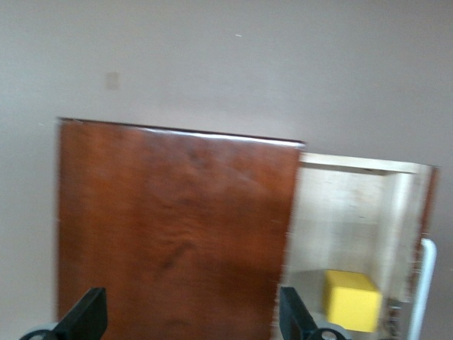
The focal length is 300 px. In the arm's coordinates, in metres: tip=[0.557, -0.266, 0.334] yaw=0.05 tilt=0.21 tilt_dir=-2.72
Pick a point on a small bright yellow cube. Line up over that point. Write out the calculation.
Small bright yellow cube: at (352, 299)
Spot straight below the gripper: (227, 226)
Offset right in the image ≈ 0.144 m
Offset up in the image ≈ -0.118 m
Image right, in the arm's axes = (cos(yaw), sin(yaw)) = (cos(0.05), sin(0.05)) = (0.999, 0.050)
Image up, in the arm's axes = (-sin(yaw), cos(yaw)) = (-0.050, 0.999)
Move = offset right * image right + offset up * image up = 0.144 * (0.999, 0.050) + (-0.118) * (-0.050, 0.999) = (0.150, -0.111) m
New position = tip + move = (0.557, -0.266) + (0.150, -0.111) = (0.707, -0.377) m
Distance to move = sqrt(0.150^2 + (-0.111)^2) = 0.187 m
Already lined up (within 0.02 m)? 0.187 >= 0.02, so no
